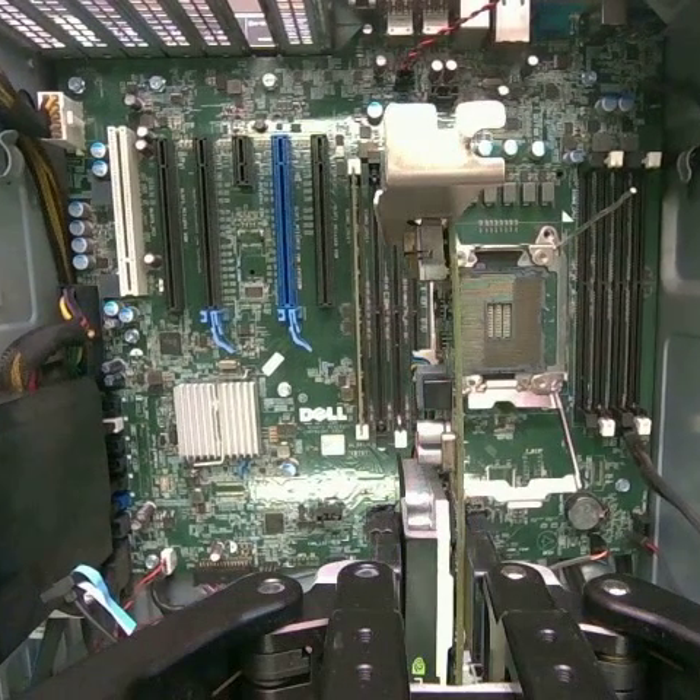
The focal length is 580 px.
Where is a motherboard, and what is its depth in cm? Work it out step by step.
Position in the image: (295, 353)
Opposite edges: (103, 312), (655, 285)
Span in the image = sqrt((655 - 103)**2 + (312 - 285)**2) = 553 px
Physical span ~ 30.3 cm
Depth = focal length * physical span / span in the image = 580 * 30.3 / 553 = 31.8 cm
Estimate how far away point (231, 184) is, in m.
0.306
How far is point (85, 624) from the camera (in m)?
0.295
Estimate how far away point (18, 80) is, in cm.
27.5
